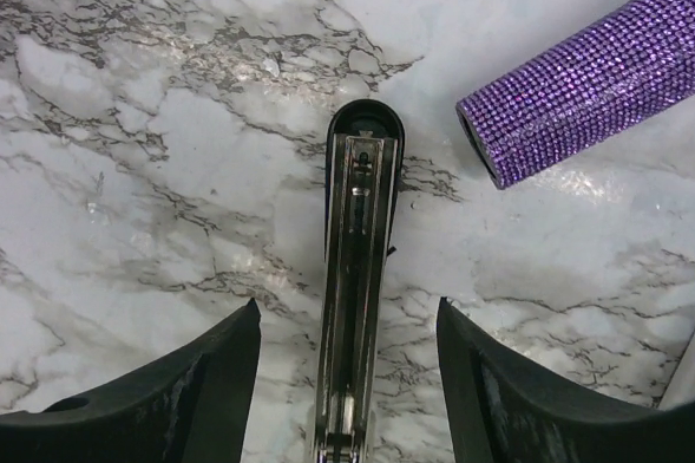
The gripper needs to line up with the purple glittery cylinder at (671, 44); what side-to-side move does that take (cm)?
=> 10.3 cm to the right
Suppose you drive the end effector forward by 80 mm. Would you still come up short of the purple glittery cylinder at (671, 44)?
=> no
